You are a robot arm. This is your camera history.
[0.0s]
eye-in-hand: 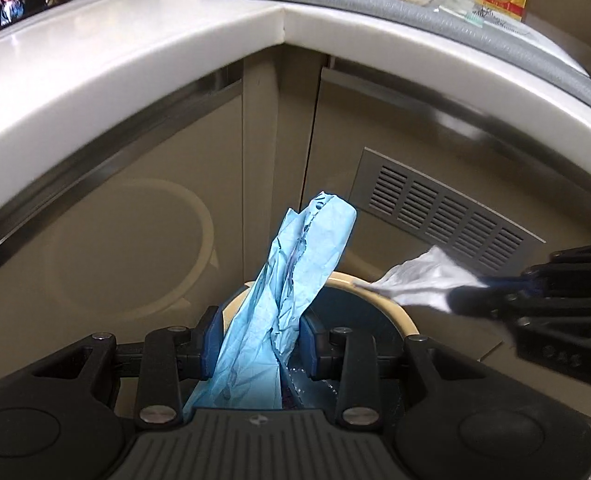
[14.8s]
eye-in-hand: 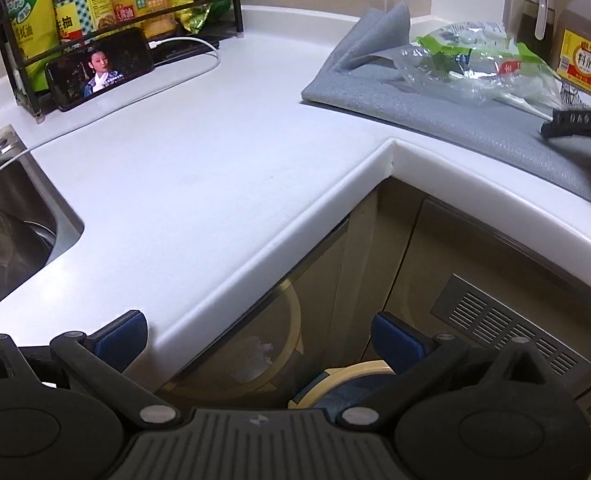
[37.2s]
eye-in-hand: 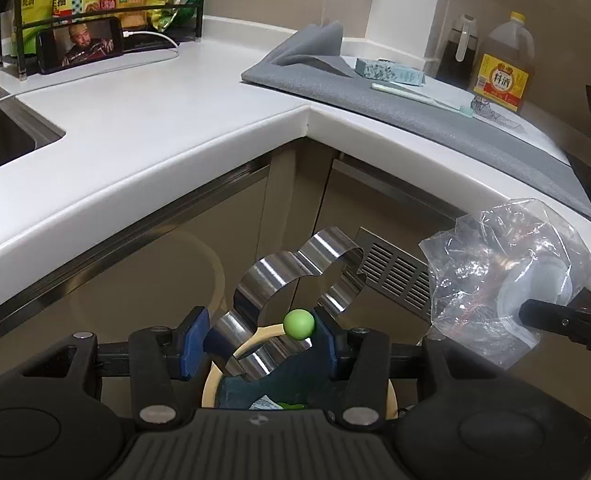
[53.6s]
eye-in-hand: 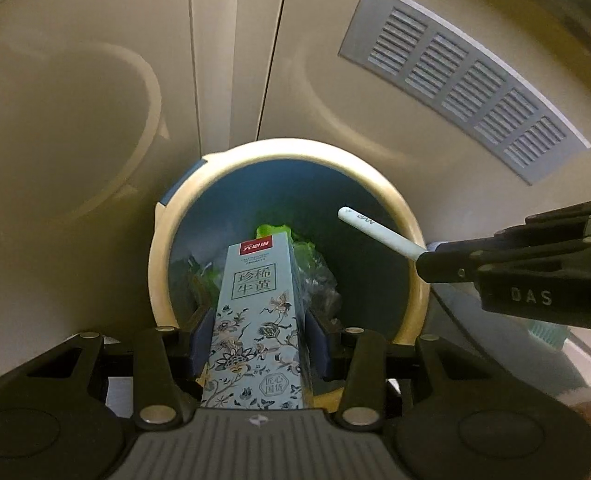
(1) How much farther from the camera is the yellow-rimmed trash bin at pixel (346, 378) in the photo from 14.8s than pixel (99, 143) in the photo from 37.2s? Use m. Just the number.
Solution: 0.233
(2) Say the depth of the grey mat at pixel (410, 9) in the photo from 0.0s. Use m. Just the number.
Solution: 0.265
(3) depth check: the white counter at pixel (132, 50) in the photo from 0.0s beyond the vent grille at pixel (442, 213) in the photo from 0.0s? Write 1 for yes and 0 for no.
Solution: 0
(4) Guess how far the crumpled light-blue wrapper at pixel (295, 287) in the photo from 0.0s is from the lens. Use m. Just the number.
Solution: 0.141
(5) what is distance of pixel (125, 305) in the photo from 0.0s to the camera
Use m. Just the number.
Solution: 0.279
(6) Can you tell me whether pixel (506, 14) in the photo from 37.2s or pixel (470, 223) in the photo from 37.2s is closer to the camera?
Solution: pixel (470, 223) in the photo from 37.2s
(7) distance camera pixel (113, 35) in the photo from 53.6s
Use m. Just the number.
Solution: 0.155
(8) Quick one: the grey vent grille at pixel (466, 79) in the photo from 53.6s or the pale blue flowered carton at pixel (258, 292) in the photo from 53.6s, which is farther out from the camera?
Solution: grey vent grille
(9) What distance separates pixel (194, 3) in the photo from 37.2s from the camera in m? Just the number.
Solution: 0.582
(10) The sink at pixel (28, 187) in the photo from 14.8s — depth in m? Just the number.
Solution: 0.281
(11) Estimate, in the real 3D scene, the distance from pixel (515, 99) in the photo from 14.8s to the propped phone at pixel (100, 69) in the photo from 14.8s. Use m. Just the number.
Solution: 0.569
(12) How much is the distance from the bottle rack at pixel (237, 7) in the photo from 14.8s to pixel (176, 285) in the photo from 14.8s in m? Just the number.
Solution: 0.567
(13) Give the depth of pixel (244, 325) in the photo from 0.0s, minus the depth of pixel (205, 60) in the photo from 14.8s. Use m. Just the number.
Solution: -0.334
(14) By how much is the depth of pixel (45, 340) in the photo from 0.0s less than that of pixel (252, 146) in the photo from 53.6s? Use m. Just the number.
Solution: 0.161
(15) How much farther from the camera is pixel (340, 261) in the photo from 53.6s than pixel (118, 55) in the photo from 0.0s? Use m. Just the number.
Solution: 0.342
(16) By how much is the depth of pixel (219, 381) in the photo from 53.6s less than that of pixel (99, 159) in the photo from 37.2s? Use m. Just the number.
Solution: 0.115
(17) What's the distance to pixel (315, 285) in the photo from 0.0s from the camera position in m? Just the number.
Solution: 0.145
